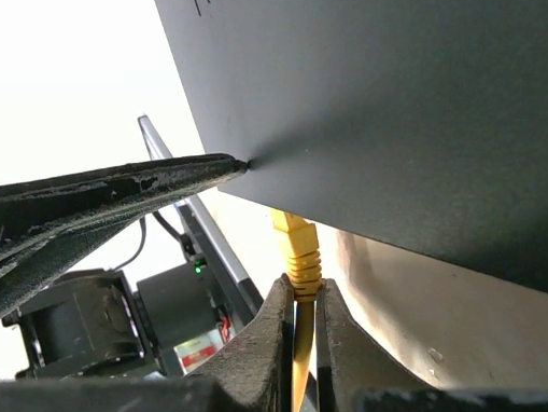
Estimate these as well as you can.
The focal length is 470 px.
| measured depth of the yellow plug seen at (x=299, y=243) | 130 mm. |
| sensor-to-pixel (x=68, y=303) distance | 353 mm. |
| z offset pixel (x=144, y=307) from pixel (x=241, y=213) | 106 mm. |
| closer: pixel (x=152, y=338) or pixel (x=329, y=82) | Pixel (x=329, y=82). |
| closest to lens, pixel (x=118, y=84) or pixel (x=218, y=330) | Pixel (x=218, y=330). |
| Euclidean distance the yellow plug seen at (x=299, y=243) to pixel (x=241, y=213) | 149 mm. |
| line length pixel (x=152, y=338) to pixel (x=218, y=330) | 55 mm. |
